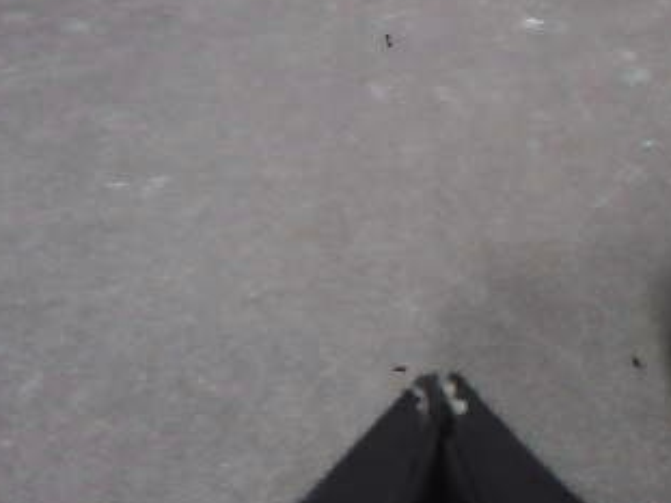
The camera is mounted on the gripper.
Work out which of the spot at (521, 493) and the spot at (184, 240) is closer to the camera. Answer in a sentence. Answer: The nearer to the camera, of the spot at (521, 493) and the spot at (184, 240), is the spot at (521, 493).
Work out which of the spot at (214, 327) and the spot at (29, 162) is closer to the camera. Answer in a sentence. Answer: The nearer to the camera, of the spot at (214, 327) and the spot at (29, 162), is the spot at (214, 327).
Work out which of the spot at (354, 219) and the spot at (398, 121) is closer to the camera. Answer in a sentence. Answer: The nearer to the camera, of the spot at (354, 219) and the spot at (398, 121), is the spot at (354, 219).
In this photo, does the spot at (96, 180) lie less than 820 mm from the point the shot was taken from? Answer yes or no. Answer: yes
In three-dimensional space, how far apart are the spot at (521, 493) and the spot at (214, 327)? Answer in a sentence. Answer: A straight line from the spot at (521, 493) to the spot at (214, 327) would be 250 mm long.
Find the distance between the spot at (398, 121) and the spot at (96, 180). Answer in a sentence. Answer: The direct distance between the spot at (398, 121) and the spot at (96, 180) works out to 133 mm.
